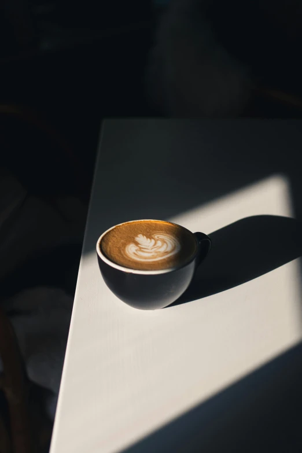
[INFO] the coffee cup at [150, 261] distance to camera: 25.6 inches
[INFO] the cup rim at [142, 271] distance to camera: 24.8 inches
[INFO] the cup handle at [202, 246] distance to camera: 27.0 inches
